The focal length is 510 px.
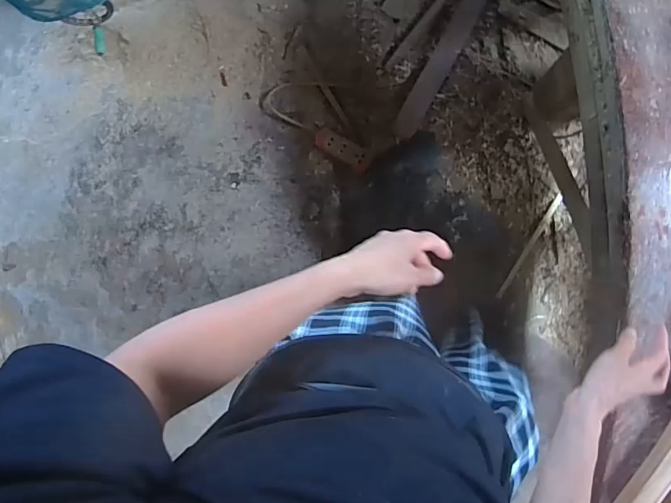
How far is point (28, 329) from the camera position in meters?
1.415

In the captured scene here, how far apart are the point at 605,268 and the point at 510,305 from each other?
0.577 metres

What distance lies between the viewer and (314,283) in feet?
1.406

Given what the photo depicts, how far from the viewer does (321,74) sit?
4.224ft

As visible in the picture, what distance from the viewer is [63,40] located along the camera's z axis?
4.655ft

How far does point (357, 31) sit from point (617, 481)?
3.966 feet

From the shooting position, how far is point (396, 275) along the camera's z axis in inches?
18.71

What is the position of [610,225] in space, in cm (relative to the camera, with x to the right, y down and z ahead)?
(42.3, -3.2, 69.0)

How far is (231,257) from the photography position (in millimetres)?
1346

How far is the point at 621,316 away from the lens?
2.158 ft

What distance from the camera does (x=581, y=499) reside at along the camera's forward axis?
0.395m

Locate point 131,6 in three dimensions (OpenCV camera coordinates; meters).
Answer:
(-0.625, -0.752, 1.327)

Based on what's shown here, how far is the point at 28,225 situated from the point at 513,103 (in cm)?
150.2

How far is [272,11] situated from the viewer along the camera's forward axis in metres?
1.290

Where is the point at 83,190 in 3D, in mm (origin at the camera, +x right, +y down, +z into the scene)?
(-772, -179, 1402)

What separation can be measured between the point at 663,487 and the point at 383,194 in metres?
0.957
